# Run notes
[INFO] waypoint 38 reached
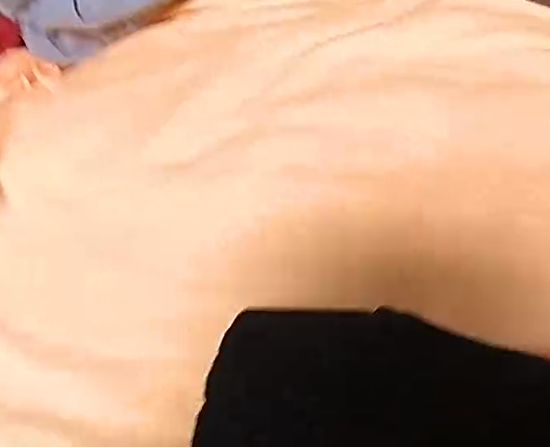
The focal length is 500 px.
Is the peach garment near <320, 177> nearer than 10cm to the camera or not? no
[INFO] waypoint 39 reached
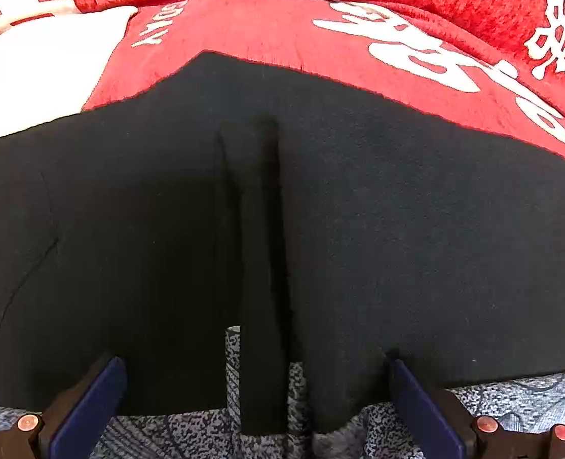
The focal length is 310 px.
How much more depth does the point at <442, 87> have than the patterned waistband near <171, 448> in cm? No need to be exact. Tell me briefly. By about 14cm.
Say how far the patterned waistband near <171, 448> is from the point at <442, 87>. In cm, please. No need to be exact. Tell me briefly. 32cm or so.
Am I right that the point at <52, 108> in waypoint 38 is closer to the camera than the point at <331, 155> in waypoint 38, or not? no
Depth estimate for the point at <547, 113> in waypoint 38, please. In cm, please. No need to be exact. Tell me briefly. 21cm.
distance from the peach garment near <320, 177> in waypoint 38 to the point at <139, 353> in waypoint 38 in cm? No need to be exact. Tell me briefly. 10cm or so.
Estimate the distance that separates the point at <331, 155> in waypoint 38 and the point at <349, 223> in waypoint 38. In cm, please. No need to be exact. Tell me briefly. Somewhere around 4cm.
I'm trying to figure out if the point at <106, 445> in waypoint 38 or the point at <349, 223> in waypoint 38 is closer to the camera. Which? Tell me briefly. Pretty sure it's the point at <106, 445> in waypoint 38.
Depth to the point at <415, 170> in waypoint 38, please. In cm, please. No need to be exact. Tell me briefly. The point at <415, 170> in waypoint 38 sits about 20cm away.
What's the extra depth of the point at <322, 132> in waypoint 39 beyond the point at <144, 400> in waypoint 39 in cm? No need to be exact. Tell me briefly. My estimate is 4cm.
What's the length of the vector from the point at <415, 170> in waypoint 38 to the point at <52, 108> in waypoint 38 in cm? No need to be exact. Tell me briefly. 24cm
